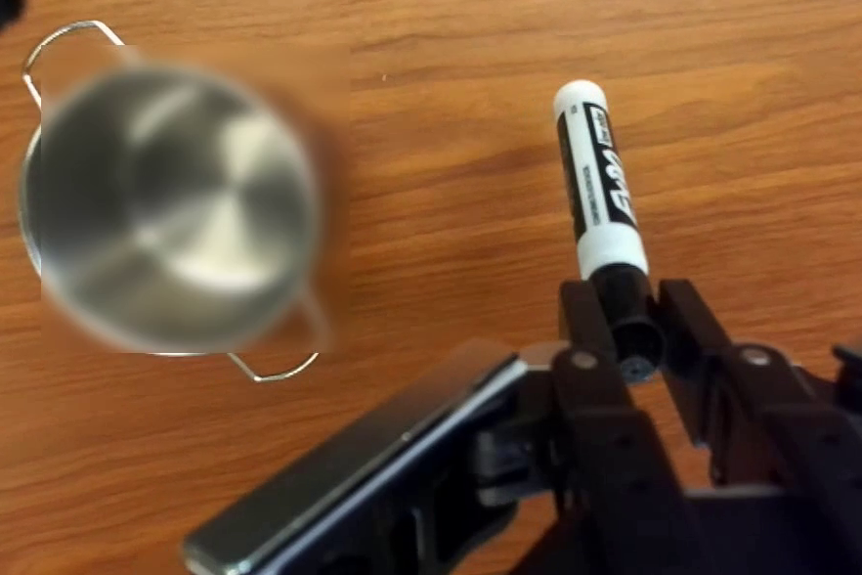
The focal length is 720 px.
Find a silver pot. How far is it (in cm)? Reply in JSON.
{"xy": [171, 205], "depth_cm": 29.2}
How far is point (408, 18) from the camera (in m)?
0.293
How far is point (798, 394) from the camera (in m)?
0.116
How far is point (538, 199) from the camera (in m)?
0.313
